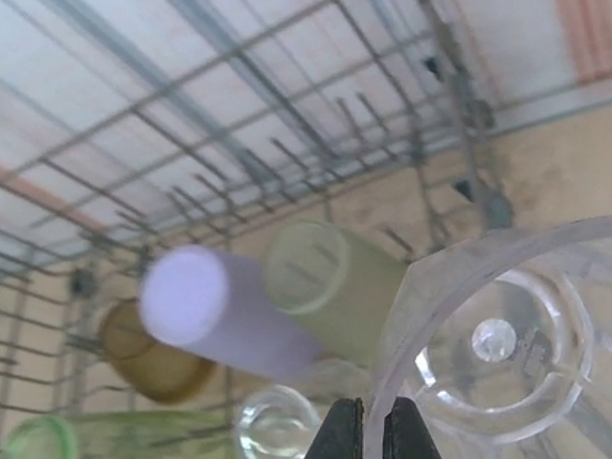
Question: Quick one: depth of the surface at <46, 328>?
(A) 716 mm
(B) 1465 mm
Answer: A

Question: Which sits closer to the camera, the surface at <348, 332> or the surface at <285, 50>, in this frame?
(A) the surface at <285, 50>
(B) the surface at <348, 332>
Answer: B

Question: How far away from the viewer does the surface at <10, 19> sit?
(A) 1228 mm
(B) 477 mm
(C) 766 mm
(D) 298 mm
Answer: B

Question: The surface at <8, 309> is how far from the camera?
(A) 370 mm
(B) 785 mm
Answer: B

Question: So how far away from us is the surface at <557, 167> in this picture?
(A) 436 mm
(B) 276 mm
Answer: A

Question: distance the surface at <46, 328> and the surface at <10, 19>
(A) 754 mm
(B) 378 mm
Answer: B

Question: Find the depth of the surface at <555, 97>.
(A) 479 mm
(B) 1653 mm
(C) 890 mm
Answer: A

